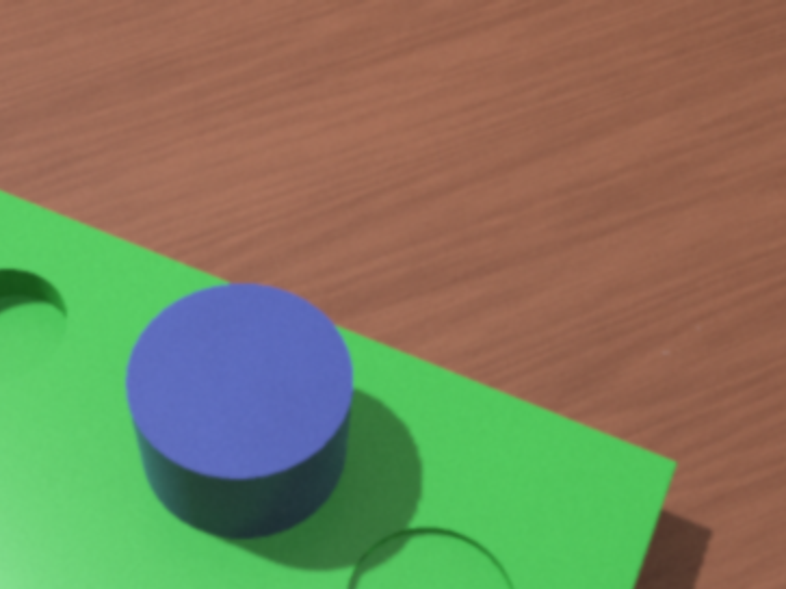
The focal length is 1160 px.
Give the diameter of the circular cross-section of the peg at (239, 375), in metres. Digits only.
0.05
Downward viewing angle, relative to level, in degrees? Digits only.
54
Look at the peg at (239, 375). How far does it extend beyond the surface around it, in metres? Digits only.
0.03
